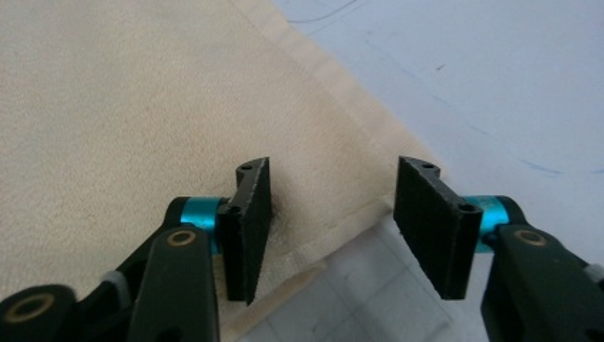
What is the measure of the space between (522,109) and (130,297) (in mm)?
151

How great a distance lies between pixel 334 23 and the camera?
6.23 inches

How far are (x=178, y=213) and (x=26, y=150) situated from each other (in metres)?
0.11

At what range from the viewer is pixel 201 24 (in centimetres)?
16.9

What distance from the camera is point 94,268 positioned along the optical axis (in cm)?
10.1

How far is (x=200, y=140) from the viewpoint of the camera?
129mm

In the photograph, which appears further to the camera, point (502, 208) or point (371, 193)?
point (371, 193)

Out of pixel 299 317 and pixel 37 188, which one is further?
pixel 37 188

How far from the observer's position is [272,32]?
6.35 inches

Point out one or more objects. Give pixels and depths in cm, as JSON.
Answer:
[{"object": "towel", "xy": [143, 107], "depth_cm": 14.8}]

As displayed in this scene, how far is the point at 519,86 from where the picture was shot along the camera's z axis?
0.433 ft

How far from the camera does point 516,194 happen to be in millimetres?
113

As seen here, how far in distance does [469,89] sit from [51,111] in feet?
0.64

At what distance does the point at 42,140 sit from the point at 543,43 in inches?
9.07

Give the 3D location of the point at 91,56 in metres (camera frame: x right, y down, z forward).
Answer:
(-0.114, -0.062, 0.167)

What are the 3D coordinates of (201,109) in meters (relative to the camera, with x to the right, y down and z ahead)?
(-0.047, -0.029, 0.144)

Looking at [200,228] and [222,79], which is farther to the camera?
[222,79]

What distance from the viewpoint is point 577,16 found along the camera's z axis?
144mm
